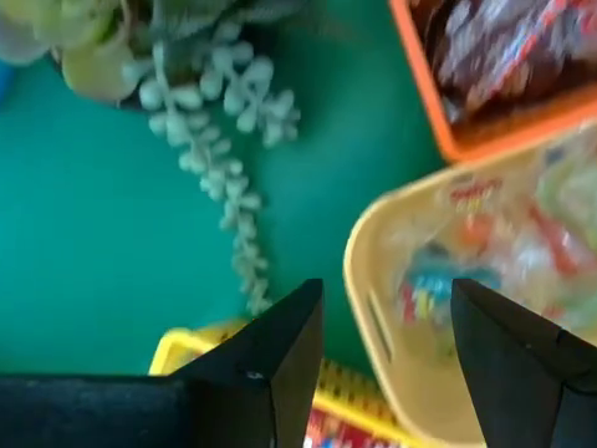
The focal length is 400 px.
- camera range gap point <239, 171> over point <270, 97>: 4.0 centimetres.
- range point <239, 327> to point <136, 215>: 8.4 centimetres.
- camera-to-point <168, 203> distance: 22.3 centimetres.
- point <327, 153> depth (from camera): 20.2 centimetres.
- viewer distance to point <136, 215>: 22.8 centimetres.
- lens-to-point <222, 173> distance: 19.1 centimetres.
- point <239, 327> z distance from camera: 21.0 centimetres.
